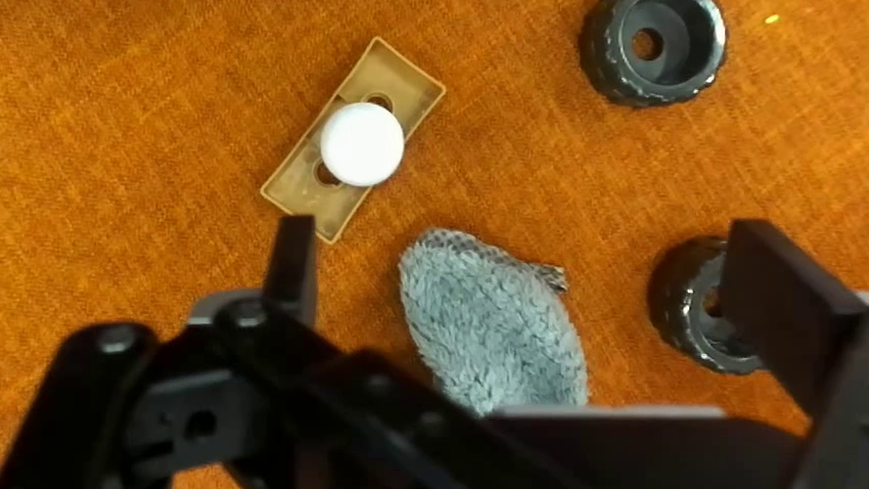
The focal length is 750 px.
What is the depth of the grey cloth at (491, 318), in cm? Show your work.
Actual size ≈ 6.8 cm
Opposite edges: (407, 327), (566, 311)
Apparent size = sqrt((566 - 407)^2 + (327 - 311)^2) = 160 px
Depth = focal length * actual size / apparent size = 750 * 6.8 / 160 = 31.9 cm
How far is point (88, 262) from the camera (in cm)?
34.3
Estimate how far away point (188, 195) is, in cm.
34.7
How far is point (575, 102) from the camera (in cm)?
36.3
